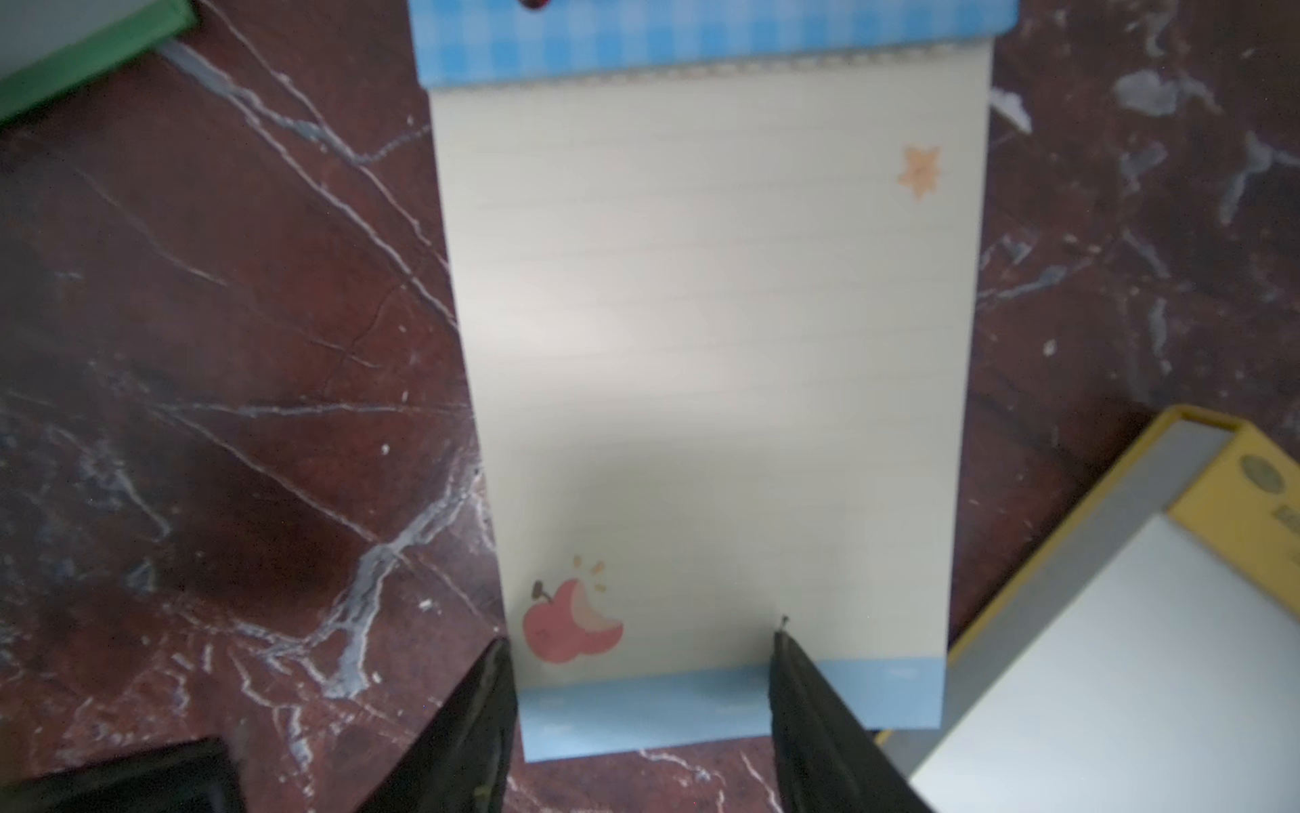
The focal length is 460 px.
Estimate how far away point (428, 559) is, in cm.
10.6
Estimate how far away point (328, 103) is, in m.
0.088
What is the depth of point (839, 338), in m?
0.082
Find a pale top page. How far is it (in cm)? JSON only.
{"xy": [715, 289], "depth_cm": 8.0}
